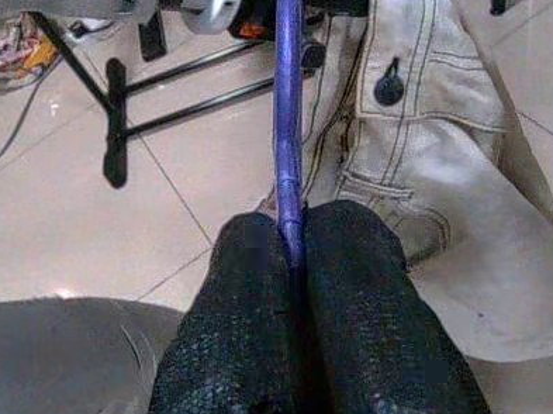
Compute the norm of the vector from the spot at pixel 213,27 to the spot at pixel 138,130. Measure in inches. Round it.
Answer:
Approx. 40 inches.
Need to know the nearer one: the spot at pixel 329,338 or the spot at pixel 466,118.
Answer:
The spot at pixel 329,338.
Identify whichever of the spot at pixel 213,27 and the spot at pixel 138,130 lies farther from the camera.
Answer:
The spot at pixel 138,130.
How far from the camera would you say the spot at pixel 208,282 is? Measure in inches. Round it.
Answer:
Approx. 3 inches.
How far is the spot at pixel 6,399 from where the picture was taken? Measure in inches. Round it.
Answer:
Approx. 11 inches.
